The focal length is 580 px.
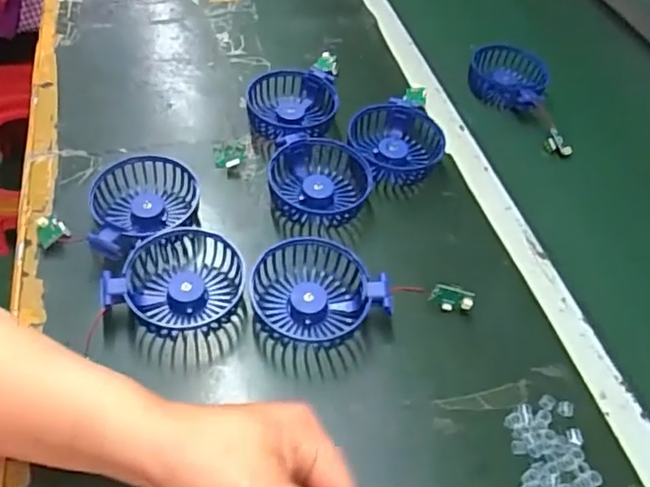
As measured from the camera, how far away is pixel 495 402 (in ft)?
1.389

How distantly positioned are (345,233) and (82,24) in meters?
0.408

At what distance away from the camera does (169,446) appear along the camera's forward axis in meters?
0.290

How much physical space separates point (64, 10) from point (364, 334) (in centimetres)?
51.3

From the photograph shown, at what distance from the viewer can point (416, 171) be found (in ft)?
1.761

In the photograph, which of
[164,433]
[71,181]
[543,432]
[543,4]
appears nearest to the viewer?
[164,433]

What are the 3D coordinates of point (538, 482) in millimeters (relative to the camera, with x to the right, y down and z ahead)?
(134, 151, 390)

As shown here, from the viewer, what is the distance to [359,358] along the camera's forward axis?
43.5 centimetres

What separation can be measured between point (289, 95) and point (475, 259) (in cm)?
24.5

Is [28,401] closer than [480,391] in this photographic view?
Yes

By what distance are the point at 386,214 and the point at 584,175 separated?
0.482 metres

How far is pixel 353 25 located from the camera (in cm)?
68.9

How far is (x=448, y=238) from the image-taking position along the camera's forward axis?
20.17 inches

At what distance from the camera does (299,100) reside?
1.925 ft

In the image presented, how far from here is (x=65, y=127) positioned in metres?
0.539

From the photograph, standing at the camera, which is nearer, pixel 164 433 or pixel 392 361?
pixel 164 433

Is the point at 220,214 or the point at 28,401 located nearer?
the point at 28,401

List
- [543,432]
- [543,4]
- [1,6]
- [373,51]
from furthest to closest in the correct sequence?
[543,4], [1,6], [373,51], [543,432]

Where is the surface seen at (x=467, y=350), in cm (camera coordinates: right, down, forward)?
(10.4, 7.9, 44.7)

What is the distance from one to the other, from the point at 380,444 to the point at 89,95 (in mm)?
430

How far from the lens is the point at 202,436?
0.965 ft

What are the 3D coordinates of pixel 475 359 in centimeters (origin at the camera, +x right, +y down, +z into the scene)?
(10.8, 8.4, 44.2)

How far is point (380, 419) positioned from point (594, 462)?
137 millimetres
